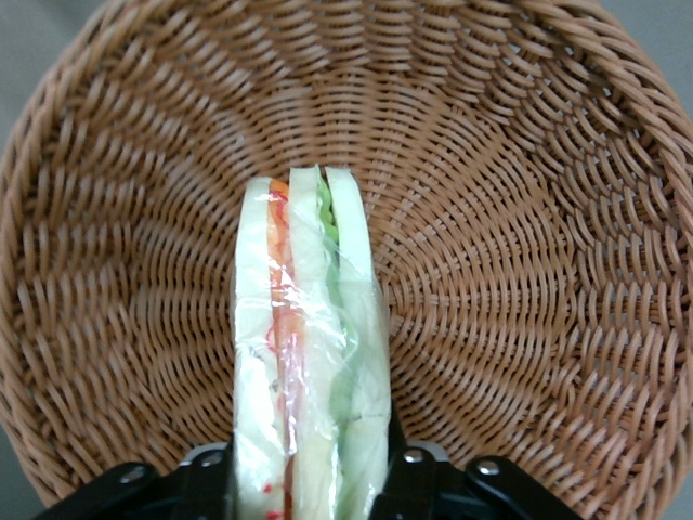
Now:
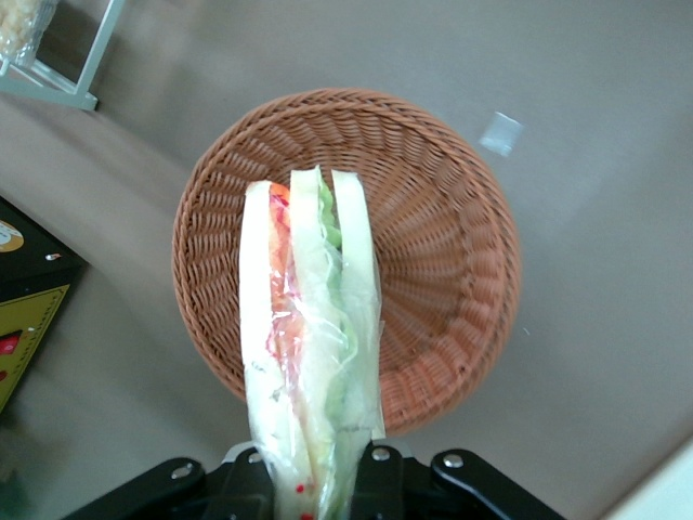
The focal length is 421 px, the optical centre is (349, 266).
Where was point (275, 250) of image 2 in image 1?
moved
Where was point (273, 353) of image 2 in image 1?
moved
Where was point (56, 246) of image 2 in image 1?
out of view
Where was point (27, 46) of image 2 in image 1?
out of view
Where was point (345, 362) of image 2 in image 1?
moved
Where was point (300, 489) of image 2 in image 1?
moved
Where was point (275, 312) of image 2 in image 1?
moved
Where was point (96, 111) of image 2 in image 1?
out of view
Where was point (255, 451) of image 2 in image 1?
on the gripper
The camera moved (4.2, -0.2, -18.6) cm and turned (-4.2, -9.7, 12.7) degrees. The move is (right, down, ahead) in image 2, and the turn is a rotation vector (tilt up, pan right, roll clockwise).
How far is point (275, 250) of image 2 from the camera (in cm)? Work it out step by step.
Match in image 1: it moved, so can't triangulate
Depth by eye: about 15.3 cm
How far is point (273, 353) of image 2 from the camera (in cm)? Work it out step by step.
Match in image 1: it moved, so can't triangulate
Depth by eye: about 13.0 cm
